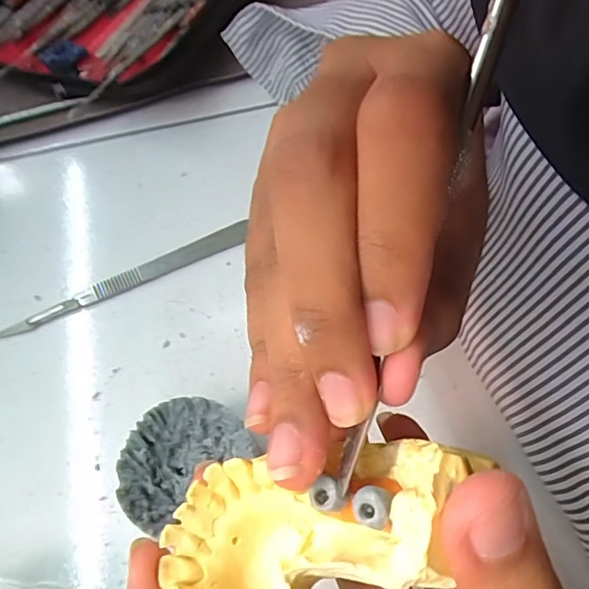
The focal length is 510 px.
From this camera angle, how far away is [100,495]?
20.7 cm

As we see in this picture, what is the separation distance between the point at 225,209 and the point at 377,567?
223mm

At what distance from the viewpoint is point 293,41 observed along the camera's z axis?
298mm

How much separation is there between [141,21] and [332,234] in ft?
1.14

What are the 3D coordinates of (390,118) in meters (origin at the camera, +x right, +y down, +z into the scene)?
(0.016, -0.029, 0.082)

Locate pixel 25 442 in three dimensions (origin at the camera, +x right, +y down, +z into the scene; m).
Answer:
(-0.116, 0.064, 0.221)

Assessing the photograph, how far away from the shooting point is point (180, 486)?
7.81 inches

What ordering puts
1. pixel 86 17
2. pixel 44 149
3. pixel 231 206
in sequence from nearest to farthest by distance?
pixel 231 206 → pixel 44 149 → pixel 86 17

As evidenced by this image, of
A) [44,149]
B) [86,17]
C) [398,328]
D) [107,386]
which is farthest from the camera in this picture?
[86,17]

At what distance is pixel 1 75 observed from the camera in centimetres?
33.7

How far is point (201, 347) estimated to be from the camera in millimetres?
243

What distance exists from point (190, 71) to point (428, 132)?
0.28 meters

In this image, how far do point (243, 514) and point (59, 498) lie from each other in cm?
13.1

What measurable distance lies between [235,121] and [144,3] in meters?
0.14

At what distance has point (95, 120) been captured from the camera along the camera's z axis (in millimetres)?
325

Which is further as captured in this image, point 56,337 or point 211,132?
point 211,132

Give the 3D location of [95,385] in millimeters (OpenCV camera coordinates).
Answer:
(-90, 41, 233)

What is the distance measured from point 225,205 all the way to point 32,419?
144 mm

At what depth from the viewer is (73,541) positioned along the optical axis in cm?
20.0

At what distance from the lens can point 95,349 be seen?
242 millimetres

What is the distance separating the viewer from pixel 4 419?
0.23 meters

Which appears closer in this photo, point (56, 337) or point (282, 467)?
point (282, 467)

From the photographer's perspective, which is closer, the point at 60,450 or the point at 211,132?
the point at 60,450
